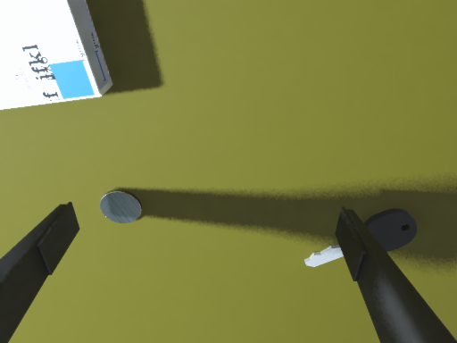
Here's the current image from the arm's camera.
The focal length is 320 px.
How far must the end effector move forward until its tips are level with the coin? A rough figure will do. -> Roughly 0.01 m.
In the photo, does the coin appear to the left of the hand? True or false? -> True.
How far vertically does the surface at (423,33) sit from the gripper's forward line, in the gripper's own frame? A rough figure will do. -> Up by 0.07 m.
What lateral correction lines the TCP up with the key? A rough figure will do. -> Right by 0.08 m.
Align with the surface at (183,172): left or right? -> Left.
